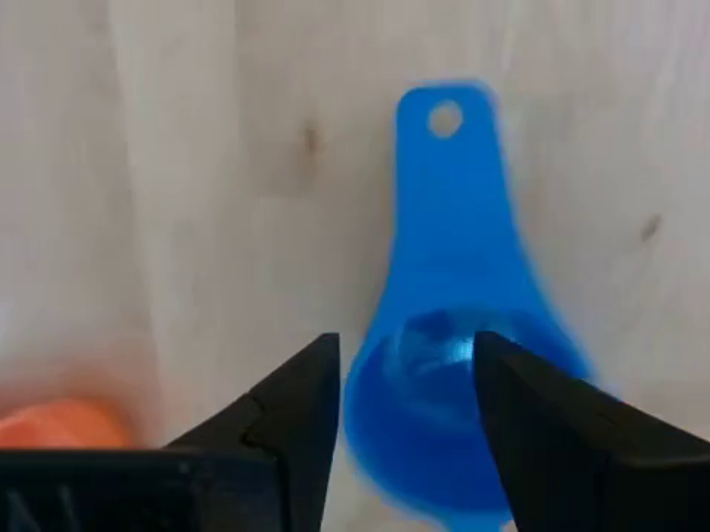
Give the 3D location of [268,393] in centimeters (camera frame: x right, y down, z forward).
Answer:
(-1.3, 2.0, 7.3)

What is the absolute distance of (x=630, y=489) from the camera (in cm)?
5.3

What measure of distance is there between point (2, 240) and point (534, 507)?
0.732 feet

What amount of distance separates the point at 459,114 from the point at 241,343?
126 millimetres

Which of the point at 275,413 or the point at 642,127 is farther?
the point at 642,127

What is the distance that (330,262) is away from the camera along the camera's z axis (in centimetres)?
19.0

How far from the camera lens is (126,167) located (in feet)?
0.615

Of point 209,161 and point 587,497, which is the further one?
point 209,161

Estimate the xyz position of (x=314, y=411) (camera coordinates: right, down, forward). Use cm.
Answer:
(-0.6, 2.2, 7.4)

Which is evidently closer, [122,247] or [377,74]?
[377,74]

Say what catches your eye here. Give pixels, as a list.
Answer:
- dark blue measuring cup (453, 251)

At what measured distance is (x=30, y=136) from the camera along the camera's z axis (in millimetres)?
188

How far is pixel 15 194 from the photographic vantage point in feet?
0.639

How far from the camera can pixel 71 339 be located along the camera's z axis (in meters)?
0.211

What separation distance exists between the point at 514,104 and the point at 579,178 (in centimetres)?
3.6

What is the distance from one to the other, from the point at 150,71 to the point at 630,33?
0.555ft

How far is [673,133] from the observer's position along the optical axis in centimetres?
16.5

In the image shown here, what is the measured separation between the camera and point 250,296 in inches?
7.75
